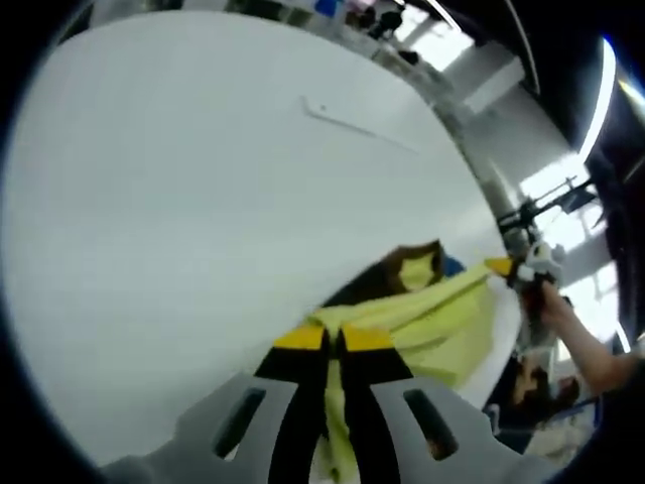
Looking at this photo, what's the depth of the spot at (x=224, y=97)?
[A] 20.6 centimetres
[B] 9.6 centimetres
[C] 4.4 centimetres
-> [A]
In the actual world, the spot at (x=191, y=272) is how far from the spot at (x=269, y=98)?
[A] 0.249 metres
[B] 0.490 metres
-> [A]
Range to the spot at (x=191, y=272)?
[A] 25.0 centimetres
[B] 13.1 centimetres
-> [B]
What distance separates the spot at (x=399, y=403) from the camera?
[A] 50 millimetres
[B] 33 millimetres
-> [A]
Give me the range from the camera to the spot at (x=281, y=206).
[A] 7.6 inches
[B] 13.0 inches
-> [A]
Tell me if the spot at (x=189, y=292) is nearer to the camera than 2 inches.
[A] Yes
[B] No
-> [B]
